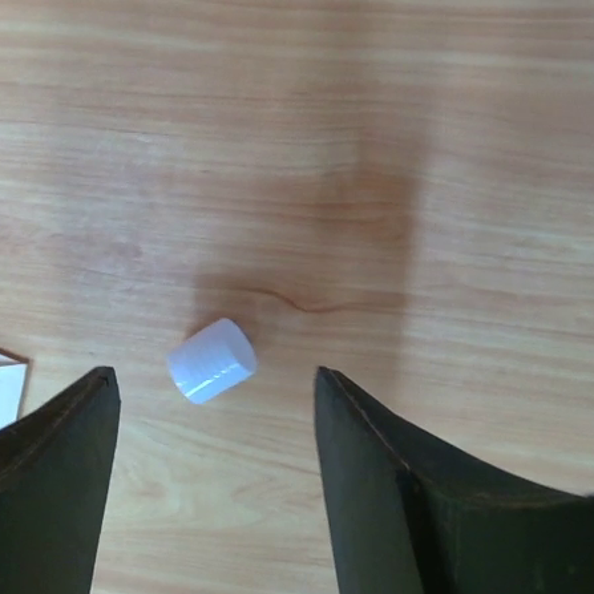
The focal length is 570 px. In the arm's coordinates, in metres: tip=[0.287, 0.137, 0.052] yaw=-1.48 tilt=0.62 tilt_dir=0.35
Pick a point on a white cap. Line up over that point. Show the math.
White cap: at (211, 362)
Going straight down, the gripper lands at: (213, 351)
Offset right in the picture ≈ 0.000 m
Offset up in the picture ≈ -0.003 m
Picture right, in the arm's axes = (cos(yaw), sin(yaw)) = (cos(-1.48), sin(-1.48)) = (0.091, -0.996)
Picture up, in the arm's axes = (-sin(yaw), cos(yaw)) = (0.996, 0.091)
Move = offset right · picture right + offset up · picture up = 0.000 · (0.091, -0.996) + (-0.003) · (0.996, 0.091) = (-0.003, 0.000) m
New position = tip + move = (0.287, 0.137) + (-0.003, 0.000) = (0.284, 0.137) m
Distance to move = √((-0.003)² + 0.000²) = 0.003 m
Already lined up (within 0.02 m)? 0.003 < 0.02, so yes
